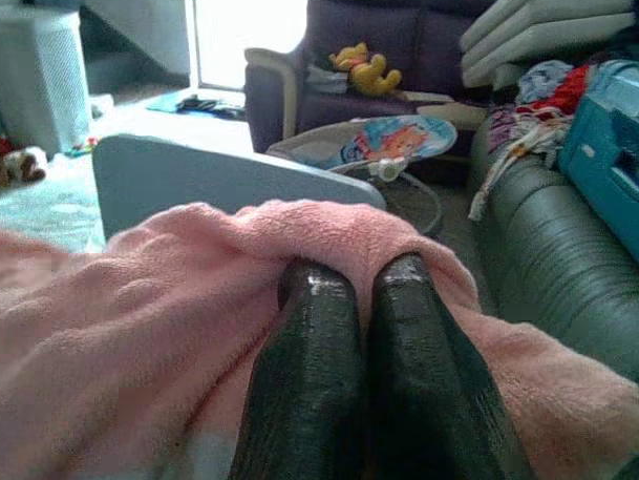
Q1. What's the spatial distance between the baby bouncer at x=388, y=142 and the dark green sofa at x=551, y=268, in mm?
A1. 857 mm

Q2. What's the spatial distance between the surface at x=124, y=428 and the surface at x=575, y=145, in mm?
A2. 1112 mm

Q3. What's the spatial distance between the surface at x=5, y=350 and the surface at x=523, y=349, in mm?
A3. 120 mm

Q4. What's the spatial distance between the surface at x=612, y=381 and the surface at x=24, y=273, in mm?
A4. 174 mm

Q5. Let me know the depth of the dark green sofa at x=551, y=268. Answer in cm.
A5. 83 cm

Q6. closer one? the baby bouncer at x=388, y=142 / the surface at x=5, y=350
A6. the surface at x=5, y=350

